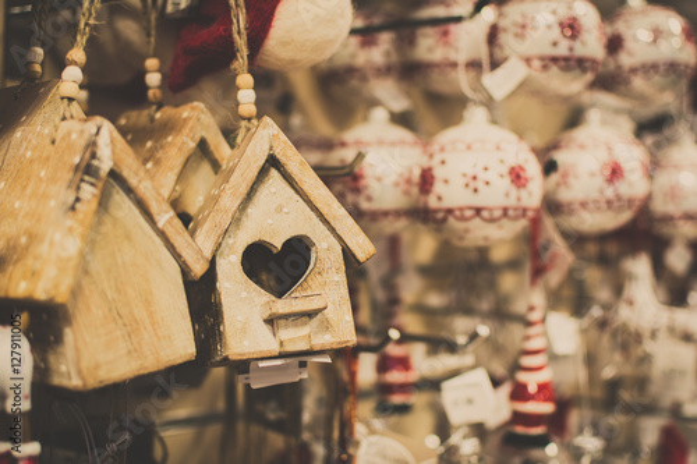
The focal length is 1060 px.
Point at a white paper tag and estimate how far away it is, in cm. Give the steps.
Location: (279, 371)
Endpoints: (237, 381), (331, 358)
Apparent span = √((331 - 237)² + (381 - 358)²) = 97 px
Actual span ≈ 4.3 cm
Distance = focal length × actual span / apparent span = 1060 × 4.3 / 97 = 47.0 cm
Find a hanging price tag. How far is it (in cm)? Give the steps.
Location: (469, 397)
Endpoints: (448, 418), (488, 375)
Apparent span = √((488 - 448)² + (418 - 375)²) = 59 px
Actual span ≈ 3.5 cm
Distance = focal length × actual span / apparent span = 1060 × 3.5 / 59 = 62.9 cm
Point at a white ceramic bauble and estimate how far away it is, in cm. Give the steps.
Location: (480, 183)
Endpoints: (478, 245), (480, 106)
Apparent span = √((480 - 478)² + (245 - 106)²) = 139 px
Actual span ≈ 7.7 cm
Distance = focal length × actual span / apparent span = 1060 × 7.7 / 139 = 58.7 cm
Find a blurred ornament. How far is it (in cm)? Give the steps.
Location: (533, 374)
Endpoints: (530, 436), (537, 286)
Apparent span = √((537 - 530)² + (436 - 286)²) = 150 px
Actual span ≈ 9.4 cm
Distance = focal length × actual span / apparent span = 1060 × 9.4 / 150 = 66.4 cm
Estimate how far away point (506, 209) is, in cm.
58.1
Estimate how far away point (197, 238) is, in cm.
44.1
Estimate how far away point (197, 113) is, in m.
0.483
